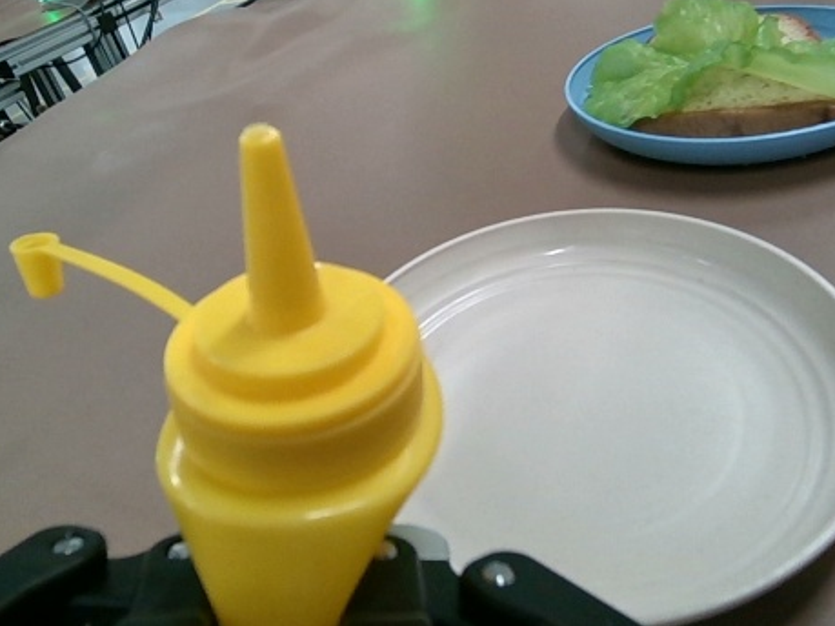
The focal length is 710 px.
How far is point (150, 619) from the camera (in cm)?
9.5
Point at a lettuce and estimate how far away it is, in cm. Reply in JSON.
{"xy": [641, 80], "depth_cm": 42.0}
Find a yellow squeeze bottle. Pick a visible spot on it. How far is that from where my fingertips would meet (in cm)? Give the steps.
Where the fingertips would meet: at (342, 499), depth: about 16.4 cm
Yellow squeeze bottle: at (301, 432), depth: about 9.4 cm
Ahead = object depth - fingertip depth = 9.4 - 16.4 = -7.0 cm
Right of the fingertips: about -0.1 cm
Down from the fingertips: about -3.4 cm
Straight-line distance = sqrt(ahead^2 + right^2 + down^2) = sqrt((-7.0)^2 + (-0.1)^2 + (-3.4)^2) = 7.8 cm
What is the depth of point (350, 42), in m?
0.75
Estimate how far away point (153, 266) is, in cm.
45.2
